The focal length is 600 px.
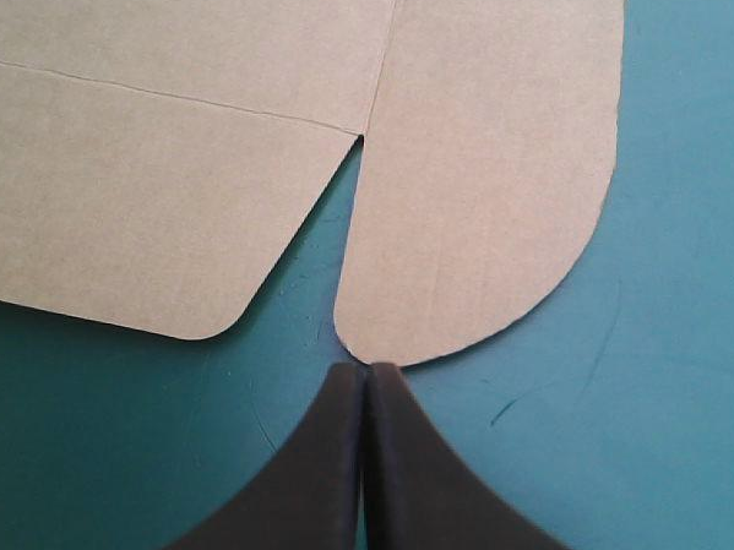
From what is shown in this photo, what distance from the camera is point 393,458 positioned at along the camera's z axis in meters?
0.09

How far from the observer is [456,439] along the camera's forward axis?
0.591 ft

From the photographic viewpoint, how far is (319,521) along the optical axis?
69 mm

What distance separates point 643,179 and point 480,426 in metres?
0.10

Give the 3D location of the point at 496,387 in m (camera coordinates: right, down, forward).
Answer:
(0.039, 0.034, 0.184)

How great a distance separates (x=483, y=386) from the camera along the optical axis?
0.18m

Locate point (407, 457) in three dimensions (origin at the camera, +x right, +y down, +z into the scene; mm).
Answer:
(6, 25, 85)

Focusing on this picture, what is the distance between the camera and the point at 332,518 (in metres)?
0.07

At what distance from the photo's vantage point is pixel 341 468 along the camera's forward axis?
0.08m

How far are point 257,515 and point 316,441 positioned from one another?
19mm

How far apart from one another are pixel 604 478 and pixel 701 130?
120 mm

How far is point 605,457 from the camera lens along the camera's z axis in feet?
0.58

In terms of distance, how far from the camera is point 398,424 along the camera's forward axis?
0.308ft

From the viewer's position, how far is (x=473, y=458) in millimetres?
178

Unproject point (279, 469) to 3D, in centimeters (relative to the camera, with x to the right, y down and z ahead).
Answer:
(-1.1, 2.6, 8.1)

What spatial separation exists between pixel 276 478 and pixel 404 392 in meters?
0.03
